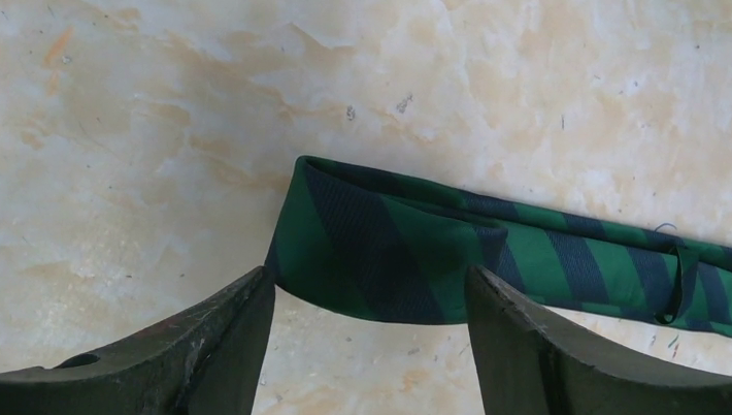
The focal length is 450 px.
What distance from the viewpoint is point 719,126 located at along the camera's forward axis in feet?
0.89

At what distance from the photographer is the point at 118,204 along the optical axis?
0.539ft

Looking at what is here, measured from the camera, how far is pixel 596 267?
0.759 ft

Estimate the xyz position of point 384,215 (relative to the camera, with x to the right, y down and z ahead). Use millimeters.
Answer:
(6, 3, 150)

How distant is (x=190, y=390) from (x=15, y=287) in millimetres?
115

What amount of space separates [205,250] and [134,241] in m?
0.03

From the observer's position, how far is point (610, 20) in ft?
0.76

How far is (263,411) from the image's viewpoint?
0.19 metres

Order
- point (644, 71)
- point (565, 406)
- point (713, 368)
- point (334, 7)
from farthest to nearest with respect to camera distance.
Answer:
point (713, 368) > point (644, 71) > point (334, 7) > point (565, 406)

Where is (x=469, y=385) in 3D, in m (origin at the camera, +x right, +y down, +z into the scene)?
(0.054, 0.092, 0.228)

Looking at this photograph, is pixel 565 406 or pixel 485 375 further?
pixel 485 375

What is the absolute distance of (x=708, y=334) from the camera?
293 mm

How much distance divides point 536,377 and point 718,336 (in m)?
0.31

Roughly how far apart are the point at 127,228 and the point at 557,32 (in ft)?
0.71

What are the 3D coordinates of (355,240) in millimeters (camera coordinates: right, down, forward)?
(-3, 11, 149)

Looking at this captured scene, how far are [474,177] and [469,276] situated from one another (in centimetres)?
8.2

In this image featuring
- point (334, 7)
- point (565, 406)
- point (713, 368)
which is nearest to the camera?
point (565, 406)

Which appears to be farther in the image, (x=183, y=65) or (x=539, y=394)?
(x=183, y=65)

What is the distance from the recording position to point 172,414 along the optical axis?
7.7cm

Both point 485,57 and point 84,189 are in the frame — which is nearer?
point 84,189

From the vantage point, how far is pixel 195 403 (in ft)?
0.28

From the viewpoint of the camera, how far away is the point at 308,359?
0.20 m

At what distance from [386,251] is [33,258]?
0.403 feet
